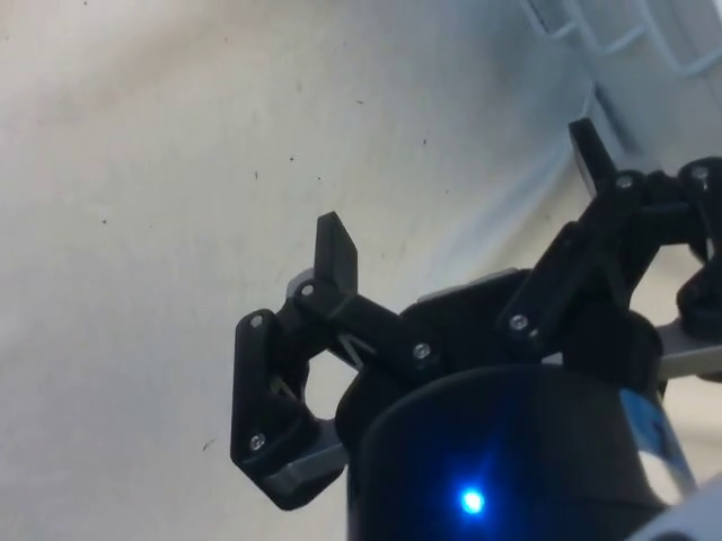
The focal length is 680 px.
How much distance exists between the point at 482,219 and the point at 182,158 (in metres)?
0.233

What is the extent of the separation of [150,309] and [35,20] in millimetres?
218

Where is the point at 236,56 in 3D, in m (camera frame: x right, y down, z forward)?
(-0.087, -0.154, 0.471)

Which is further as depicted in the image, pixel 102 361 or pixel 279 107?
pixel 102 361

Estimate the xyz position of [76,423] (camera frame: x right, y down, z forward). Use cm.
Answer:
(-24.1, 11.8, 58.0)

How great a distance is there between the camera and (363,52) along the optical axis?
1.571 feet

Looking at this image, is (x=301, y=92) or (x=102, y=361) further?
(x=102, y=361)

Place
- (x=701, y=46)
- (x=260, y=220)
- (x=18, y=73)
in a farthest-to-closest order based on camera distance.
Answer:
(x=260, y=220)
(x=18, y=73)
(x=701, y=46)

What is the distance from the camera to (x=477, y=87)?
49.8cm

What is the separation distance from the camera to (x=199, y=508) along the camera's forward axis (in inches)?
25.04

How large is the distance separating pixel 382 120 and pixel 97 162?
0.675ft

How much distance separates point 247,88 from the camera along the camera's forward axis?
18.92 inches

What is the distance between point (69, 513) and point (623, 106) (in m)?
0.571

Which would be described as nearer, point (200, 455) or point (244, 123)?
point (244, 123)

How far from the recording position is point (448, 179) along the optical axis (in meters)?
0.527

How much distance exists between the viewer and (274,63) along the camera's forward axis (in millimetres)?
475

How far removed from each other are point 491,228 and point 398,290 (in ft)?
0.293

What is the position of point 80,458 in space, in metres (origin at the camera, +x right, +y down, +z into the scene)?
(-0.244, 0.151, 0.596)

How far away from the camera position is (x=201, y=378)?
576 mm

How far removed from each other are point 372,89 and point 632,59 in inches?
6.83

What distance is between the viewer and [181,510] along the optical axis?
634 millimetres

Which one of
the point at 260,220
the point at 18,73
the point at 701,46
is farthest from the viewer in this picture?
the point at 260,220

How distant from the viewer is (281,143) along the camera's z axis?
49.9 centimetres
